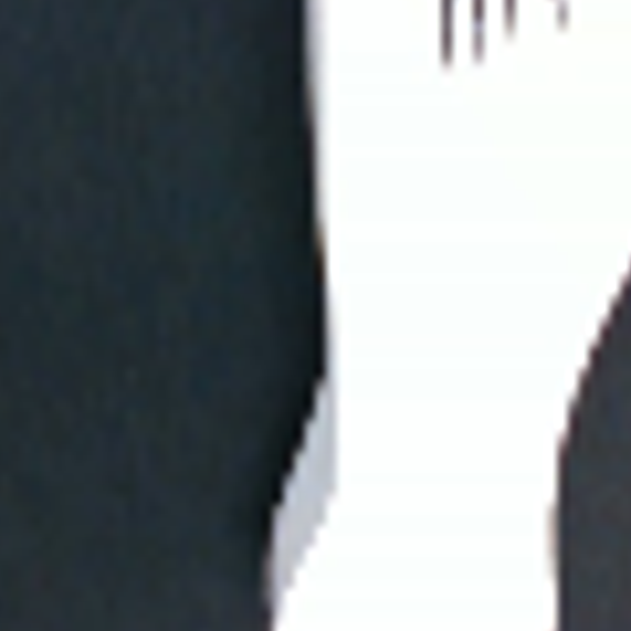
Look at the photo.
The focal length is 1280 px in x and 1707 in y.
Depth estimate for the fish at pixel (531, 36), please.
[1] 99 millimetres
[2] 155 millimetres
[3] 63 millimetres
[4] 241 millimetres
1
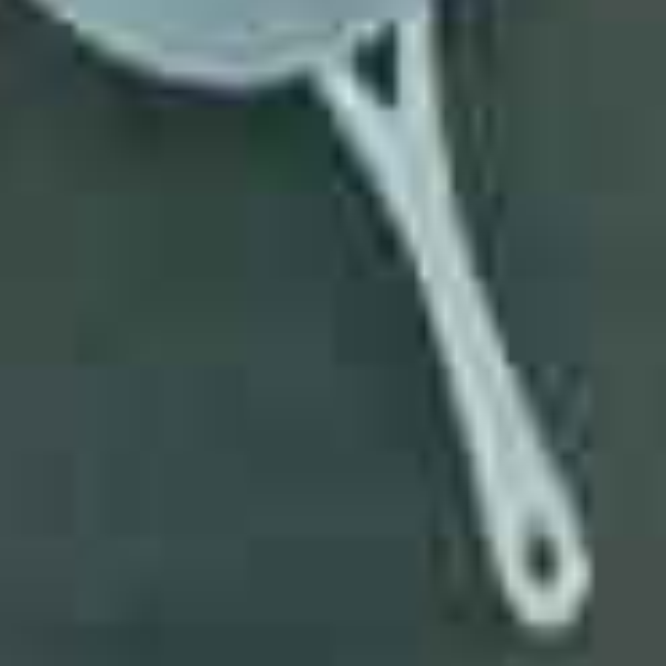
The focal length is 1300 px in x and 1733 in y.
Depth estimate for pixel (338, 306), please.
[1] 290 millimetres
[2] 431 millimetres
1
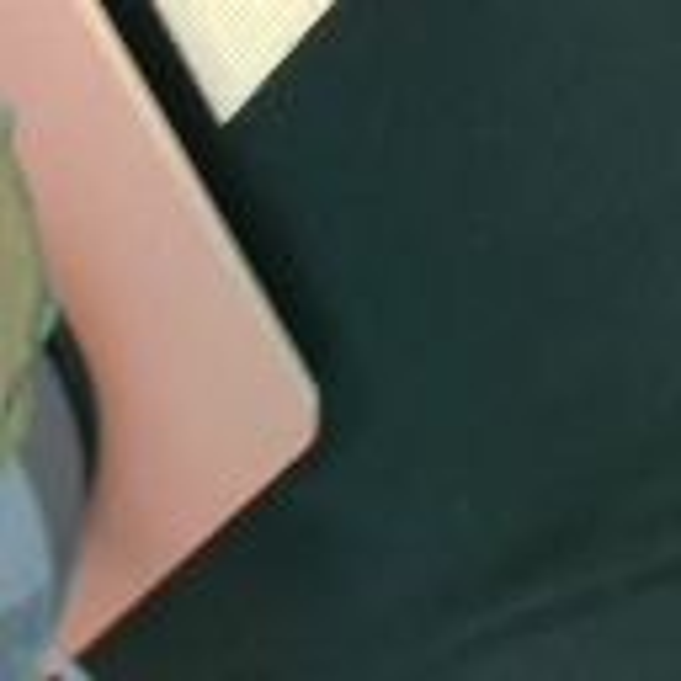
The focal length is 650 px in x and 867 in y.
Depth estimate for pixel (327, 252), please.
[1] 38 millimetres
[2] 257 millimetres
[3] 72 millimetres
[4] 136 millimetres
2
